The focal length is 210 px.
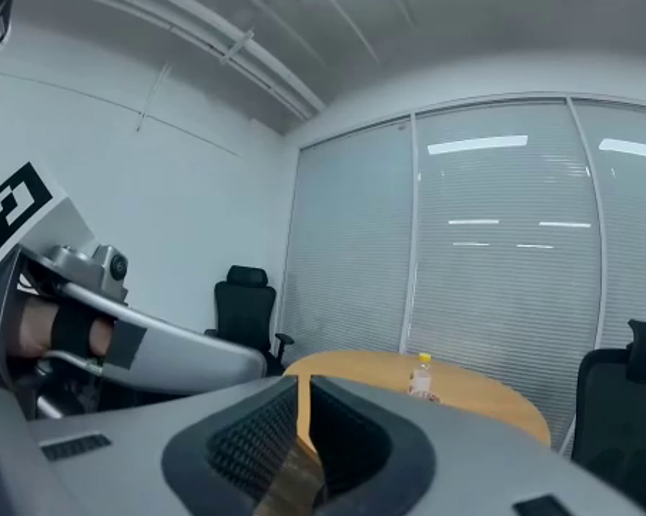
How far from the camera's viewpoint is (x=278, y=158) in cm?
221.9

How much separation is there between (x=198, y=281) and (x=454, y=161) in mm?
2058

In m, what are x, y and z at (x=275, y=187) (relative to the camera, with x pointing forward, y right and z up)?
(2.193, -0.491, 0.754)

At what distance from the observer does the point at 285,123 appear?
2.27 metres

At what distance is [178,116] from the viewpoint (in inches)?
54.18

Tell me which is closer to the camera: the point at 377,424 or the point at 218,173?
the point at 377,424

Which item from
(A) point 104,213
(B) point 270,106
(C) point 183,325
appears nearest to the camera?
(A) point 104,213

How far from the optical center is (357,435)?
0.219 ft

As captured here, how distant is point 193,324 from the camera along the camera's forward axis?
1522mm

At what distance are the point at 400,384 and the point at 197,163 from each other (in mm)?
2037

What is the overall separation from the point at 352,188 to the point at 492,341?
139.0cm

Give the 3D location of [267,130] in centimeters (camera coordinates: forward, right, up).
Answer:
(209.2, -57.6, 138.7)

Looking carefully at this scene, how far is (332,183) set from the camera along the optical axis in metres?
1.78

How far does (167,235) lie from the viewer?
138.0 centimetres

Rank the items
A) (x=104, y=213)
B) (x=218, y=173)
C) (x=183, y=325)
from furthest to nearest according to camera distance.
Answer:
(x=218, y=173) > (x=183, y=325) > (x=104, y=213)

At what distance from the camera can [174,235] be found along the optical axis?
1422 millimetres

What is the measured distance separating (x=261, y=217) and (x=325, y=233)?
725mm

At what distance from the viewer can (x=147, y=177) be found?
1.24 m

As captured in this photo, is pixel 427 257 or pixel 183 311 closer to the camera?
pixel 427 257

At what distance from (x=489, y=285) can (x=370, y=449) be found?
1.35m

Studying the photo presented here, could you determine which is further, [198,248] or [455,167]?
[198,248]

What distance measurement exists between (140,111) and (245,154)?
1004 millimetres

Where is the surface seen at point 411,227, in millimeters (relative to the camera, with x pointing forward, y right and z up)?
(1367, 578, 201)
